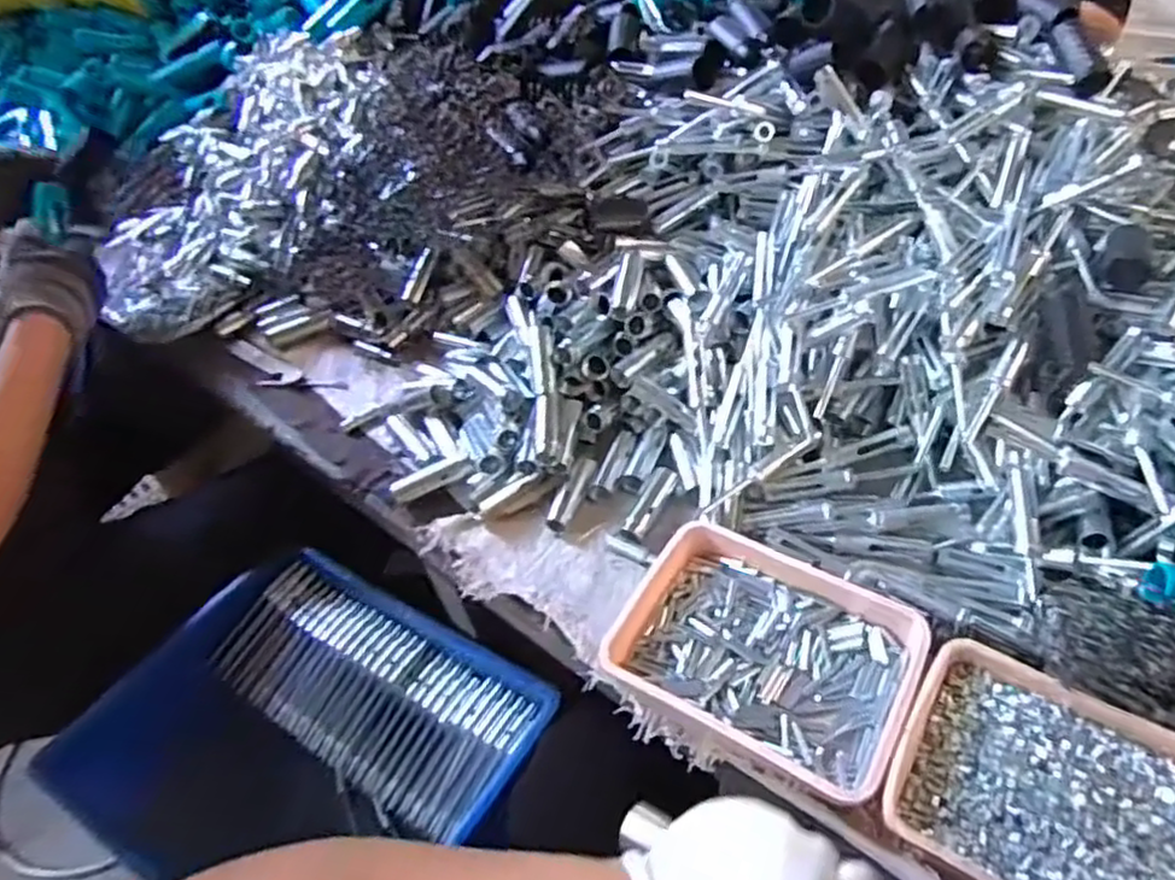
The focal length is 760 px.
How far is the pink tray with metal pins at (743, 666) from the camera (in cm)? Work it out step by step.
Opposite edges: (626, 603), (906, 722)
True size ~ 21.3 cm
Size in the image = sqrt((906 - 626)**2 + (722 - 603)**2) = 304 px
Distance = focal length * true size / size in the image = 760 * 21.3 / 304 = 53.2 cm
